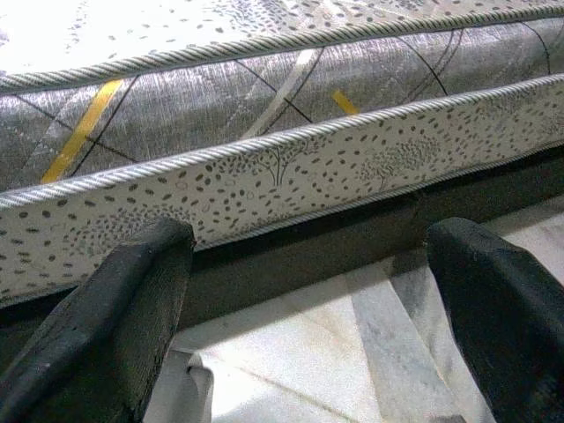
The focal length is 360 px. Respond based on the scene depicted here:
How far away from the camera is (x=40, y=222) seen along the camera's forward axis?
262 millimetres

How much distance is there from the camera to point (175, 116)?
0.26 meters

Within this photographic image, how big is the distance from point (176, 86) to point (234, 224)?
159mm

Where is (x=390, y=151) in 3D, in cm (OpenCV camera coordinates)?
(11.1, -5.9, 37.1)

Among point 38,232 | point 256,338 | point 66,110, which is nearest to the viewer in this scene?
point 66,110

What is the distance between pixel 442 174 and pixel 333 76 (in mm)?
258

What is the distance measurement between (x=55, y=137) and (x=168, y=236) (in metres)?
0.20

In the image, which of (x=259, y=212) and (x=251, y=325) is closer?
(x=259, y=212)

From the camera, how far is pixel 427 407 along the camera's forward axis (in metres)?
0.53

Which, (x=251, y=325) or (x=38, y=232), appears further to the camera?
(x=251, y=325)

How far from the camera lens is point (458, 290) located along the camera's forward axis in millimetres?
86

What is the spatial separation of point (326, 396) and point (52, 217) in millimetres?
440

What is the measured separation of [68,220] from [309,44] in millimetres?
230

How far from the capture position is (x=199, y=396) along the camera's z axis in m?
0.25

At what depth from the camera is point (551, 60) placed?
1.231 ft

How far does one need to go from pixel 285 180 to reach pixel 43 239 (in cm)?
20.4

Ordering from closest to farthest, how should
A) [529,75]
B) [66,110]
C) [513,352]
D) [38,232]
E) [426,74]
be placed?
1. [513,352]
2. [66,110]
3. [38,232]
4. [426,74]
5. [529,75]

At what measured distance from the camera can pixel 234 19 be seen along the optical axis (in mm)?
290

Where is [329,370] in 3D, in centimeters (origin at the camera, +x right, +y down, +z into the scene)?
(7.0, 24.5, 54.5)

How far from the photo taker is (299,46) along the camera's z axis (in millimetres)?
277

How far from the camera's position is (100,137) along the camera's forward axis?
0.24 meters

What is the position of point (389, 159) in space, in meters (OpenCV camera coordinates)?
(0.113, -0.052, 0.384)
